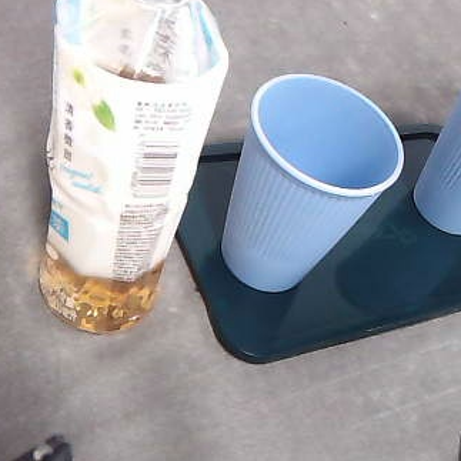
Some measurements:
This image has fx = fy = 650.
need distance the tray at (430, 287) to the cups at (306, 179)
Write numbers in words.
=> seventeen centimetres
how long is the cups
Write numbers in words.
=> twelve centimetres
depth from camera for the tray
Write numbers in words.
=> forty-four centimetres
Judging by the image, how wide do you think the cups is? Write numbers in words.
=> seven centimetres
